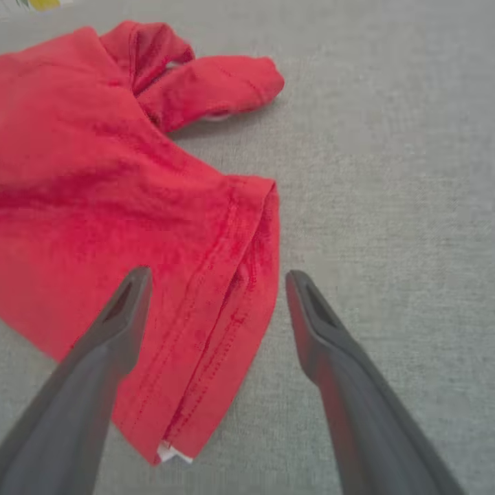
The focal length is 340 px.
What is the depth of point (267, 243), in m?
0.165
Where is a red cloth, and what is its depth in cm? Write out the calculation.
Location: (27, 177)
Edges: (6, 322), (194, 59)
Span in pixels = √((194 - 6)² + (322 - 59)²) = 323 px
Actual span ≈ 17.6 cm
Distance from the camera = focal length · actual span / span in pixels = 340 · 17.6 / 323 = 18.5 cm
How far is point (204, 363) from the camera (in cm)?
14.9
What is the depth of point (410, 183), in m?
0.167
